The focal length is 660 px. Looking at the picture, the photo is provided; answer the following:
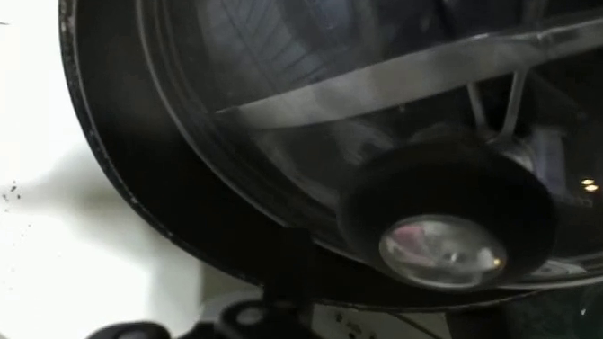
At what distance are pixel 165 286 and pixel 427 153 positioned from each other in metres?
0.227

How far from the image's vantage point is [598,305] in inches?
16.10

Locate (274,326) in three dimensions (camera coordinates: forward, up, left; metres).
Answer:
(0.113, -0.027, 0.004)

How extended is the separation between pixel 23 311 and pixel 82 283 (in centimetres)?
3.4

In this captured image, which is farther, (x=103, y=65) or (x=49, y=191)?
(x=49, y=191)

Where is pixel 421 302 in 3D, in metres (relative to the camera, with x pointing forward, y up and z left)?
(0.254, -0.052, -0.047)

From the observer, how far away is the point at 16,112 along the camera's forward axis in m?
0.301

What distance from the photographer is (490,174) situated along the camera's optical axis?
0.137 meters

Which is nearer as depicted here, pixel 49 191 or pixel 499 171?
pixel 499 171

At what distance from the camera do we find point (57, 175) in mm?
310

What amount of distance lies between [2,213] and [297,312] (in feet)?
0.740

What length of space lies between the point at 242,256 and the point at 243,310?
12.5 cm

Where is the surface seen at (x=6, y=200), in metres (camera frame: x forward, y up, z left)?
(0.310, -0.014, 0.131)

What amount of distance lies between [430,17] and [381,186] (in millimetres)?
69

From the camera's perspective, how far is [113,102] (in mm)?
199

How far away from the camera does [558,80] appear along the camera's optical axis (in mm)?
187

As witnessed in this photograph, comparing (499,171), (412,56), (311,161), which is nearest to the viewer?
(499,171)

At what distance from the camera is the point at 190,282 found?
1.112ft

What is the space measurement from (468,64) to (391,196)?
0.195 feet

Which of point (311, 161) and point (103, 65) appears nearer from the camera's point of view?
point (103, 65)

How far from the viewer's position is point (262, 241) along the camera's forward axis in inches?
9.61

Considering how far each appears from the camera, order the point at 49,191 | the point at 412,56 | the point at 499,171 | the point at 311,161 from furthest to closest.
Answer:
1. the point at 49,191
2. the point at 311,161
3. the point at 412,56
4. the point at 499,171

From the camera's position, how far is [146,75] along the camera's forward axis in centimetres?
20.2
